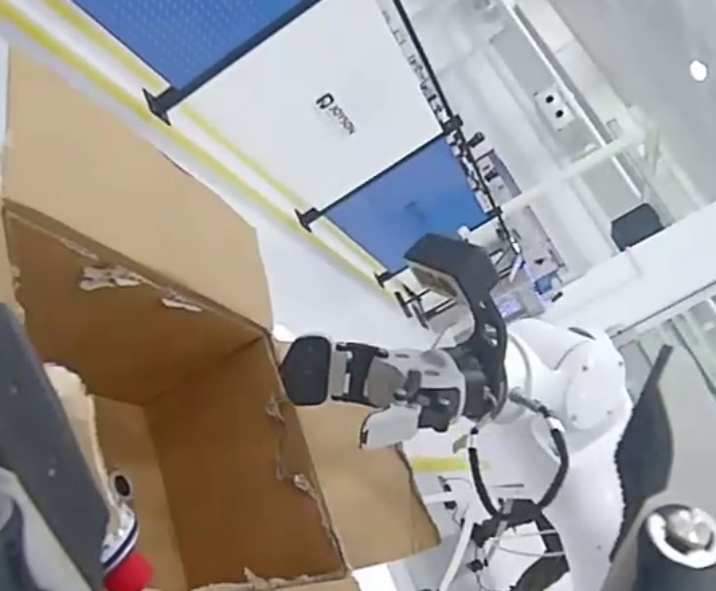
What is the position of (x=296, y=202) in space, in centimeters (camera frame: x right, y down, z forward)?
(-35.9, -55.0, 379.3)

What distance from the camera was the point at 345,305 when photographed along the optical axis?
12.990 feet

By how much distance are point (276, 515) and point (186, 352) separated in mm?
173

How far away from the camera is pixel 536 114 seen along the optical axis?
724.1cm

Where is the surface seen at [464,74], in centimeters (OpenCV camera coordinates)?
(120.7, -252.0, 742.3)

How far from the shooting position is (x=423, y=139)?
3706 mm

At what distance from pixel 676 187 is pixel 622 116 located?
1028 mm

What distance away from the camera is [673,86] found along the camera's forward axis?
7.298m

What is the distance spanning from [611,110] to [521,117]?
1.101 metres

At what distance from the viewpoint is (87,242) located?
1.408 ft

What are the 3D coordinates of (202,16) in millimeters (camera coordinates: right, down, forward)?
(-605, -1084, 2498)

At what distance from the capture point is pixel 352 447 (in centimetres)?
63.2

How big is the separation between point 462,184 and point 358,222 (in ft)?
2.432

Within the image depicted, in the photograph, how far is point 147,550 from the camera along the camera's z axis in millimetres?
537

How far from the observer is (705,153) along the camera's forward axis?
7.043m

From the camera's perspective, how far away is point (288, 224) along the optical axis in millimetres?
3720

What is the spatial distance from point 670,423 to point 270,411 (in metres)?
0.505

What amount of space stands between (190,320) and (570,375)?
326mm
